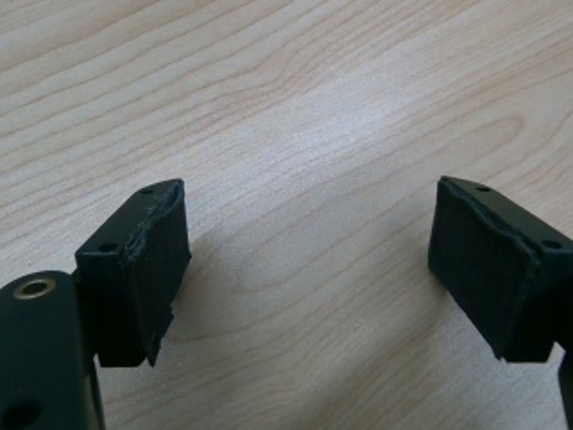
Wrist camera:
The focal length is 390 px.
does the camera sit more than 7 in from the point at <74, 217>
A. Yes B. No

B

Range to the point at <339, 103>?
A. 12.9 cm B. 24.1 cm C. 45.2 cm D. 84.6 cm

A

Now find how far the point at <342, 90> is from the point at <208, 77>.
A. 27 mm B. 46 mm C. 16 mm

B

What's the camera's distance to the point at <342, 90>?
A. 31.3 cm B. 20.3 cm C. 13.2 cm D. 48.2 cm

C

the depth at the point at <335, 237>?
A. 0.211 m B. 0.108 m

B

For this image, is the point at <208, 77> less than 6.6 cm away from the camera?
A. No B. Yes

A

